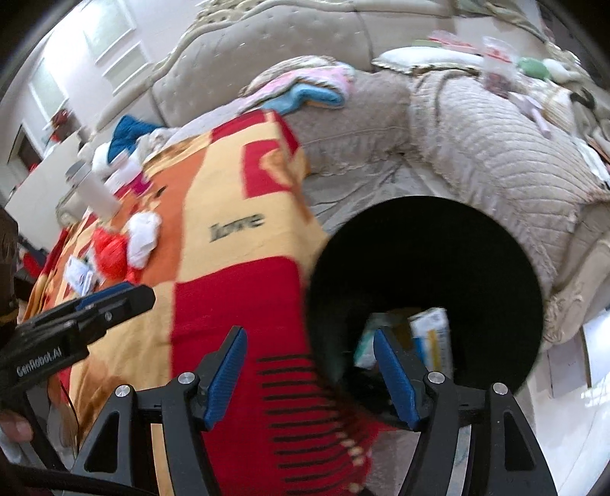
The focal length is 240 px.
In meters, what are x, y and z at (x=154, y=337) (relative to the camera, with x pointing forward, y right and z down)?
(0.165, -0.129, 0.056)

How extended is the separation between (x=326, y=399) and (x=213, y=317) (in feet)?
0.329

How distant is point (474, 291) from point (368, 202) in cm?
75.0

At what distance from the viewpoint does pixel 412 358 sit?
86 mm

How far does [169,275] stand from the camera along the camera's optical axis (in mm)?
203

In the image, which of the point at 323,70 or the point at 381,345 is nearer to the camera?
the point at 381,345

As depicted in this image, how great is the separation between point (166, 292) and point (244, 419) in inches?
5.33

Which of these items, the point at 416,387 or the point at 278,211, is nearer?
the point at 416,387

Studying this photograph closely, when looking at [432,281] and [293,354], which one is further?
[432,281]

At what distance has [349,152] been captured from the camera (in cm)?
96.5

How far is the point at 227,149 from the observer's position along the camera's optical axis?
345mm

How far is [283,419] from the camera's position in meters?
0.118

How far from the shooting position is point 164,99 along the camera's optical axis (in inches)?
42.72

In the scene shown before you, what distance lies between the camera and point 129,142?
3.907ft

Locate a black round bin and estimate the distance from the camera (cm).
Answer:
(427, 274), 24.7 cm

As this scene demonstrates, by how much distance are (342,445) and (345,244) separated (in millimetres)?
163

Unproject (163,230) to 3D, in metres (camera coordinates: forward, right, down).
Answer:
(0.255, -0.181, -0.052)

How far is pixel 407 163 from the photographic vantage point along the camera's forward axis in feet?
3.161
